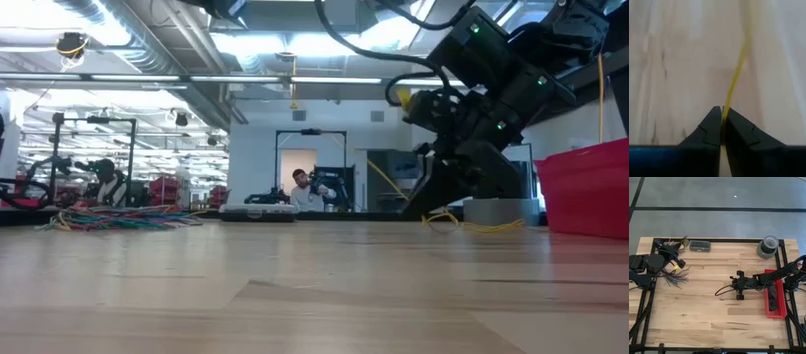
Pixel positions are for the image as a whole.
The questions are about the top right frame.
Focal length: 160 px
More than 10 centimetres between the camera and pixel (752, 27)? Yes.
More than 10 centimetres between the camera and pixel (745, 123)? No.
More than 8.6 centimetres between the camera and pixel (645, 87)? Yes.
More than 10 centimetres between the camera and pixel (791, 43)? Yes.
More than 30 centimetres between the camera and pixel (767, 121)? No.
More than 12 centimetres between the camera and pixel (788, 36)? Yes.
